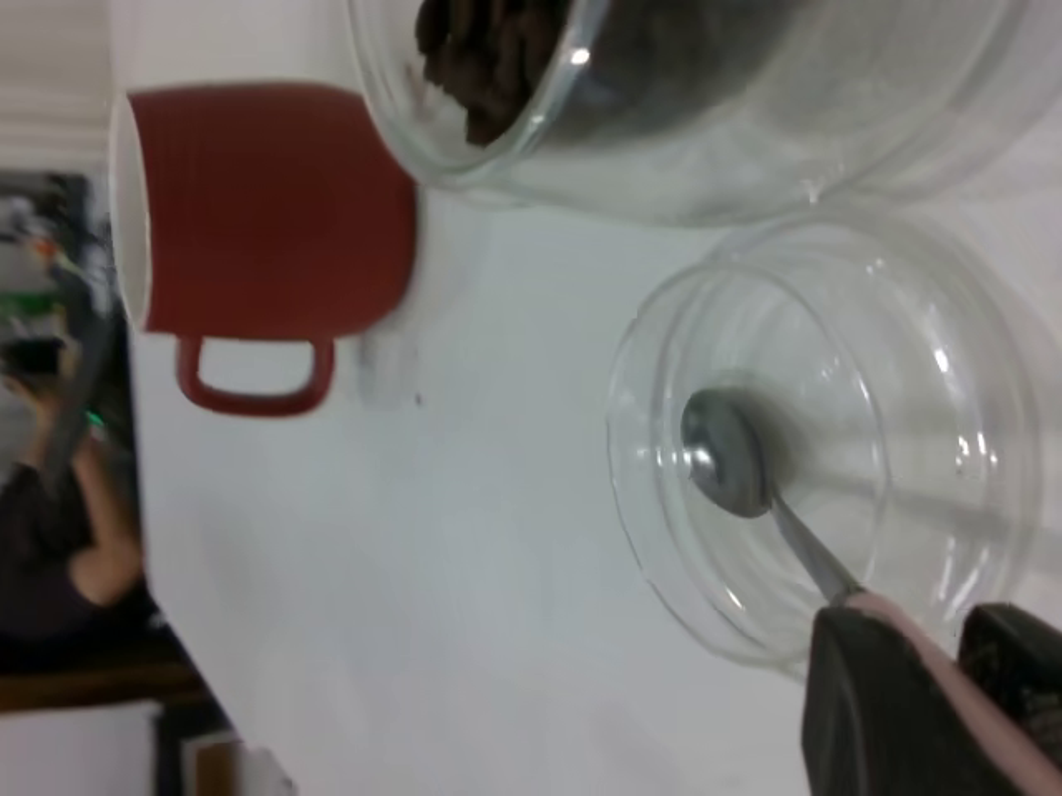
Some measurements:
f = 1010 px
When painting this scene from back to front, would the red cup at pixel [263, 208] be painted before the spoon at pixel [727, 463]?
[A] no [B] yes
B
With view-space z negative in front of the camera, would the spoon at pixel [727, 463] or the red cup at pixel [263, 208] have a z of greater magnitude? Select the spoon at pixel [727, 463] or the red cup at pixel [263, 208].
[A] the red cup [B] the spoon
A
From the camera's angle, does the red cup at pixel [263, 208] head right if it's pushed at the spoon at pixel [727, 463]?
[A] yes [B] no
A
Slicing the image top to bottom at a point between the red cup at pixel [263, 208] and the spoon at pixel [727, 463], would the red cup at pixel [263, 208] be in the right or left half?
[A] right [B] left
B
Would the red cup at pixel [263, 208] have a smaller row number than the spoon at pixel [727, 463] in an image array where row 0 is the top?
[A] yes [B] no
A
